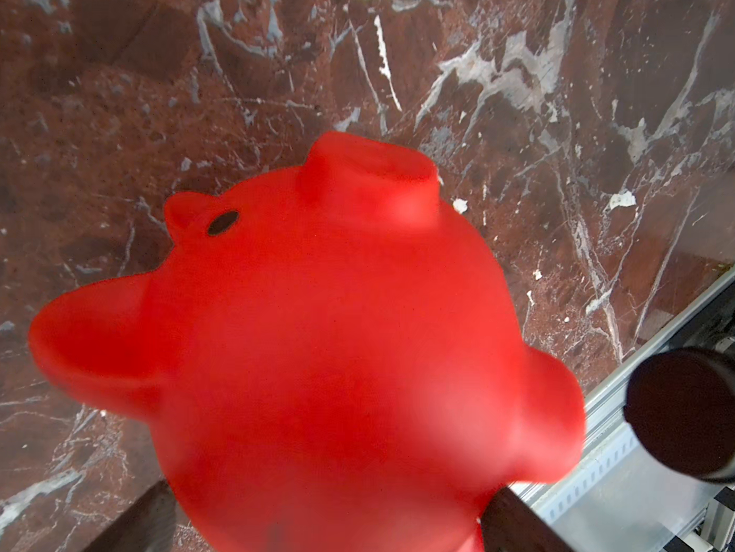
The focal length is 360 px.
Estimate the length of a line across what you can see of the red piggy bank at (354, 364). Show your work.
Real span ≈ 8.9 cm
Endpoints: (186, 513), (487, 247)
Apparent span = √((487 − 186)² + (513 − 247)²) = 402 px
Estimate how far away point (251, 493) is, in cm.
7.2
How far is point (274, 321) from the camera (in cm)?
6.9
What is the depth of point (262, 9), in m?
0.117
